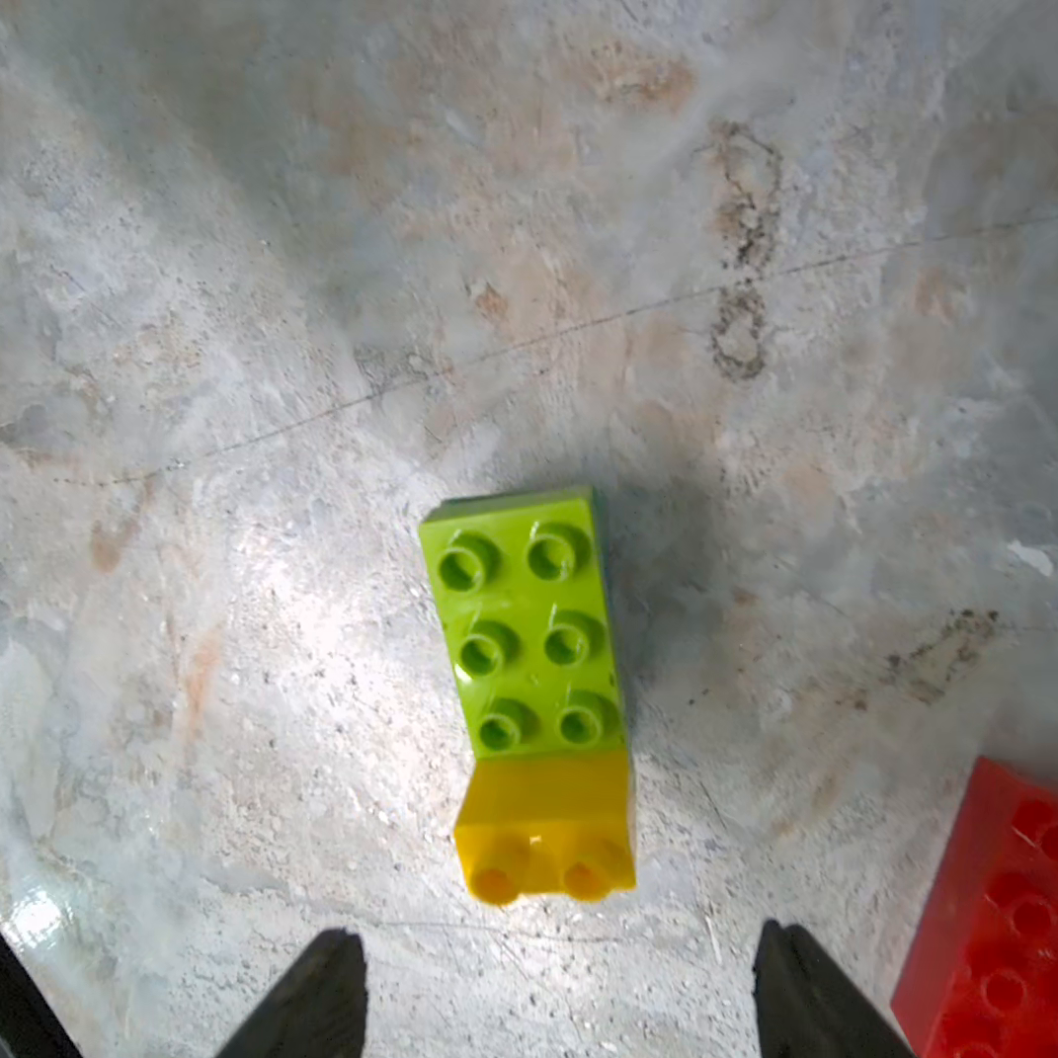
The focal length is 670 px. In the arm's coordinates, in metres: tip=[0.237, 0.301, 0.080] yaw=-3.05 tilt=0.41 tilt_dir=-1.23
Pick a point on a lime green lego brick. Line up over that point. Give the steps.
Lime green lego brick: at (513, 557)
Spot straight below the gripper: (557, 890)
Gap right in the picture ≈ -0.008 m
Gap up in the picture ≈ 0.054 m
Picture right, in the arm's axes = (cos(yaw), sin(yaw)) = (cos(-3.05), sin(-3.05)) = (-0.996, -0.091)
Picture up, in the arm's axes = (-sin(yaw), cos(yaw)) = (0.091, -0.996)
Move = gap right × picture right + gap up × picture up = -0.008 × (-0.996, -0.091) + 0.054 × (0.091, -0.996) = (0.013, -0.053) m
Target = tip + move = (0.237, 0.301) + (0.013, -0.053) = (0.250, 0.248) m
Distance to move = √(0.013² + (-0.053)²) = 0.055 m
Lined up before moving (within 0.02 m)? 0.055 ≥ 0.02, so no
